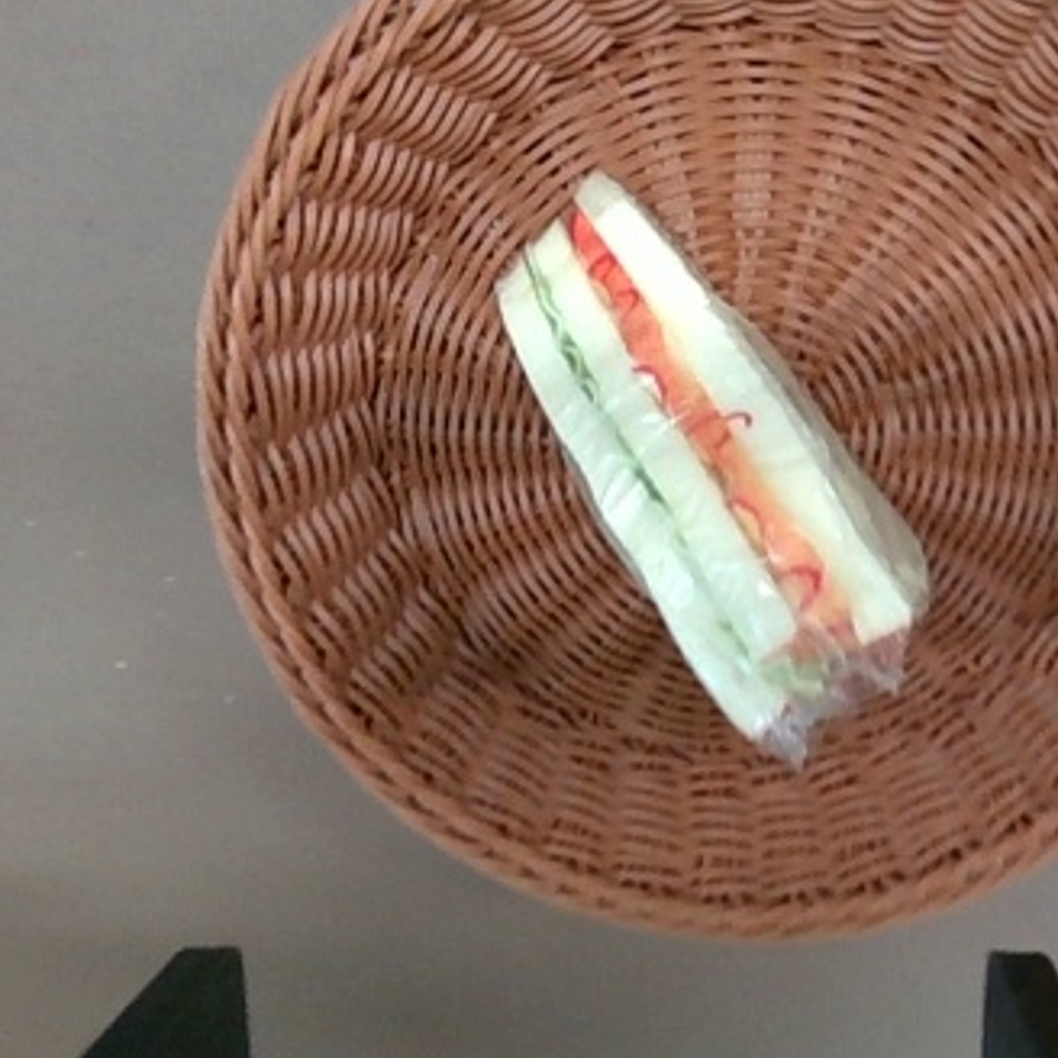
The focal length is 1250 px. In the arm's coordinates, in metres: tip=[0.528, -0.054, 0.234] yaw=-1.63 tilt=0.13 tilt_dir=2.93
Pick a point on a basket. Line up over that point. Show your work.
Basket: at (927, 130)
Going straight down, the gripper lands at: (670, 653)
Gap right in the image: about 0.066 m
Gap up in the image: about 0.112 m
Image right, in the arm's axes = (cos(yaw), sin(yaw)) = (cos(-1.63), sin(-1.63)) = (-0.059, -0.998)
Image up, in the arm's axes = (-sin(yaw), cos(yaw)) = (0.998, -0.059)
Move = gap right * image right + gap up * image up = 0.066 * (-0.059, -0.998) + 0.112 * (0.998, -0.059) = (0.108, -0.072) m
Goal = tip + move = (0.528, -0.054) + (0.108, -0.072) = (0.636, -0.126) m
Length of the move = sqrt(0.108^2 + (-0.072)^2) = 0.130 m
Lined up to begin with (within 0.02 m)? 0.130 >= 0.02, so no
